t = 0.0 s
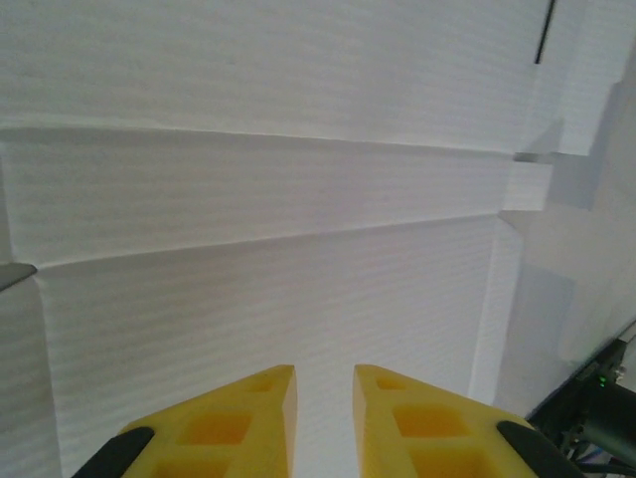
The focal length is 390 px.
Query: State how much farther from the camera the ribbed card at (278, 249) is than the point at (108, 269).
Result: 2.8 cm
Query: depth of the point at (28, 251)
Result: 8.1 cm
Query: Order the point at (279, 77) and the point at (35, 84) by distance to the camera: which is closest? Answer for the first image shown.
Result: the point at (35, 84)
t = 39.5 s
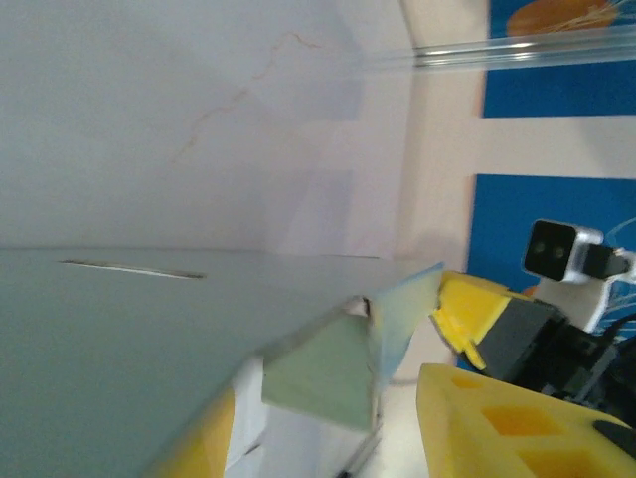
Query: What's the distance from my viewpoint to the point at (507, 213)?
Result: 72.5 cm
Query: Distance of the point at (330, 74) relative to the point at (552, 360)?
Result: 31.5 cm
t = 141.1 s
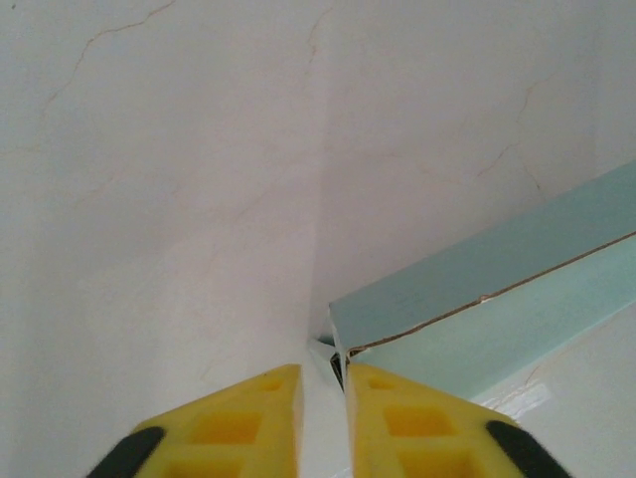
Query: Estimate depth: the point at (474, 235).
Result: 26.4 cm
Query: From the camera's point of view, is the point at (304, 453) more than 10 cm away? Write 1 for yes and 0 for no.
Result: 1
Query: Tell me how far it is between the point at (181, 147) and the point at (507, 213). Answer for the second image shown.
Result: 66.4 cm
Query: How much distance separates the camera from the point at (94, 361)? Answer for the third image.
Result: 23.2 cm
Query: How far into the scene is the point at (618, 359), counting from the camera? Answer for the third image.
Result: 25.6 cm
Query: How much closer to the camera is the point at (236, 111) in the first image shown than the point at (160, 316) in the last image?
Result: 14.0 cm
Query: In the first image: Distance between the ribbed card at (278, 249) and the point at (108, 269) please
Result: 4.7 cm
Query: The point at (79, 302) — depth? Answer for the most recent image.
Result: 23.8 cm
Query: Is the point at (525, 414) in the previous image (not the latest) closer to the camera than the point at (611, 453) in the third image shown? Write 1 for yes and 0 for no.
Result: 1
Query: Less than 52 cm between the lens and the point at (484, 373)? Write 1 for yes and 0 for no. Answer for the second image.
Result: 1
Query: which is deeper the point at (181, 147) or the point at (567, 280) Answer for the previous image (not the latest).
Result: the point at (567, 280)
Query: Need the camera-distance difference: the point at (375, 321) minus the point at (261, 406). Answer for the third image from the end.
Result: 8.7 cm
